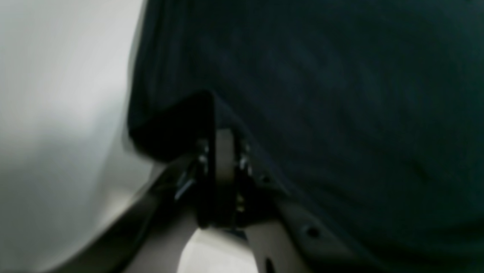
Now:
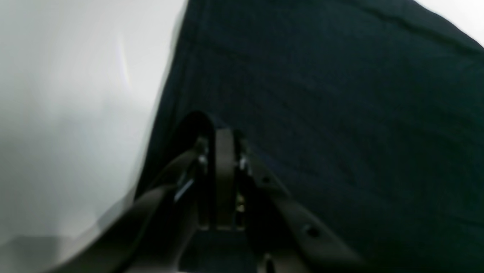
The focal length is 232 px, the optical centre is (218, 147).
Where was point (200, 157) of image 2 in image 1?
on the gripper
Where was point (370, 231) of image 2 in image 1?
[344, 100]
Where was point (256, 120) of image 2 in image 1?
[239, 15]
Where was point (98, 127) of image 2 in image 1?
[98, 21]
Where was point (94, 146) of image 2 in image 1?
[96, 36]
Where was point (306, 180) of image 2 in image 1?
[286, 61]
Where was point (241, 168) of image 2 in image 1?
on the gripper
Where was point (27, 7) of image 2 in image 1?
out of view
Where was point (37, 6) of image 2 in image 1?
out of view
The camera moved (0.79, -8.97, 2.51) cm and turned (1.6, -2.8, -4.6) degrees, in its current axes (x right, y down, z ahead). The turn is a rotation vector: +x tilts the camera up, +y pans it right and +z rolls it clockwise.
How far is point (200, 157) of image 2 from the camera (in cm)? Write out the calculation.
In image 1: it moves with the camera, so can't triangulate
Estimated depth ≈ 9.8 cm
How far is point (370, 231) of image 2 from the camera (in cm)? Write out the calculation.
In image 1: (344, 100)
Lens distortion: small
Corrected for the turn = (344, 100) rotated by (-1.6, 2.8, 4.6) degrees = (362, 116)
Parallax in y = 116 - 231 = -115 px
Pixels from centre = 116 - 147 = -31 px
Depth = (focal length * move down - pixels from centre * move ahead) / parallax = (232 * (-8.97) - (-31) * 2.51) / (-115) = (-2081.04 - (-77.81)) / (-115) = -2003.23 / (-115) = 17.4 cm
